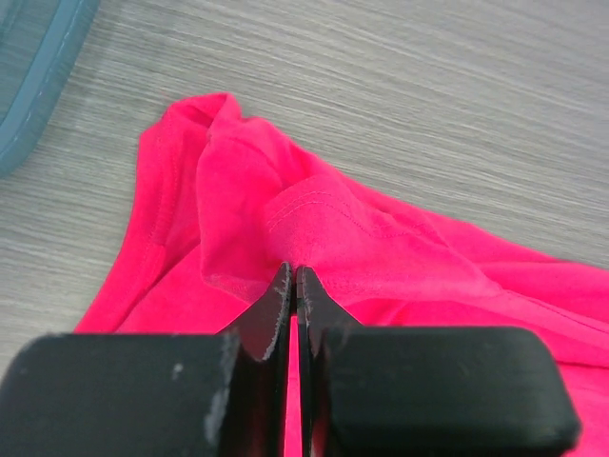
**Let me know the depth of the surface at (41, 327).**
23.9 centimeters

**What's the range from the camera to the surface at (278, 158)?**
22.5 centimeters

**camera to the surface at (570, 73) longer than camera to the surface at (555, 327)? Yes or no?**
yes

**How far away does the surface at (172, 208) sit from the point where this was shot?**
25.9 centimeters

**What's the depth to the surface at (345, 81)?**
30.2 centimeters

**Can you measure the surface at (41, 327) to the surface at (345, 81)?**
28.1 centimeters

